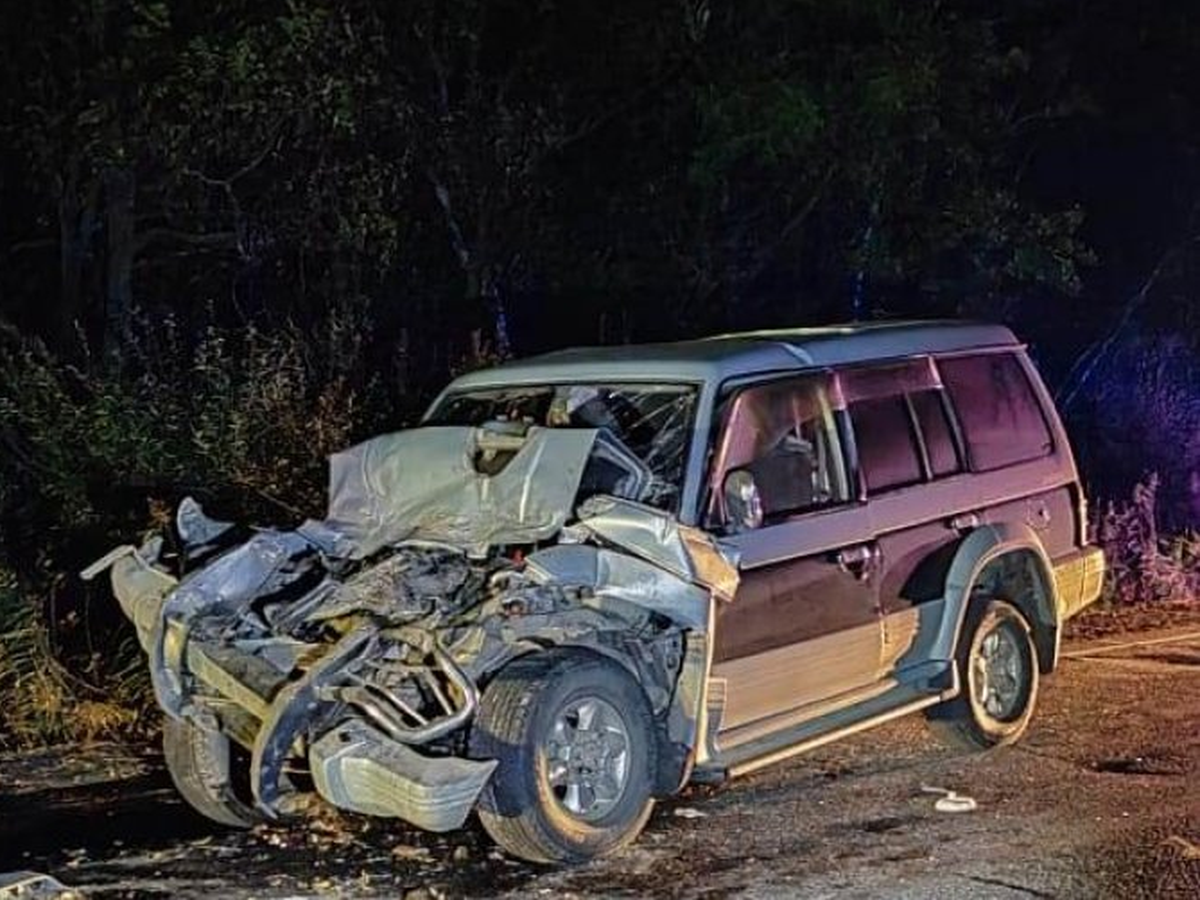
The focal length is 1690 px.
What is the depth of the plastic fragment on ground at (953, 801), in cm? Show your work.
Edge pixels: (923, 792), (977, 800)
Real size ≈ 22.6 cm
Size in pixels = √((977 - 923)² + (800 - 792)²) = 55 px
Distance = focal length · real size / size in pixels = 1690 · 22.6 / 55 = 694.4 cm
